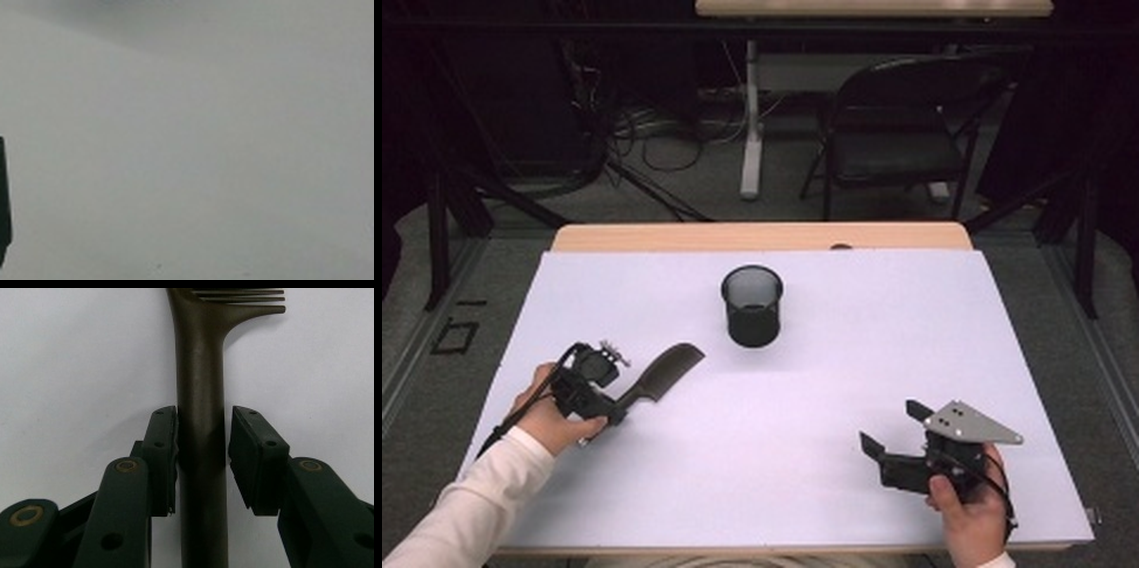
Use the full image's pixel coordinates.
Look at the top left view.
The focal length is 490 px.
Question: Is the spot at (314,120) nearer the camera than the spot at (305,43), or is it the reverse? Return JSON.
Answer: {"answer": "spot at (314,120)"}

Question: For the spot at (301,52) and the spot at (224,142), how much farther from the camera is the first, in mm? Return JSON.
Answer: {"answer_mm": 45}

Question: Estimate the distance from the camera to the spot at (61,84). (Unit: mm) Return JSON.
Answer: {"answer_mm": 252}

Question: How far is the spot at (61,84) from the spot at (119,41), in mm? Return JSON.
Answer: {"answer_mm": 46}

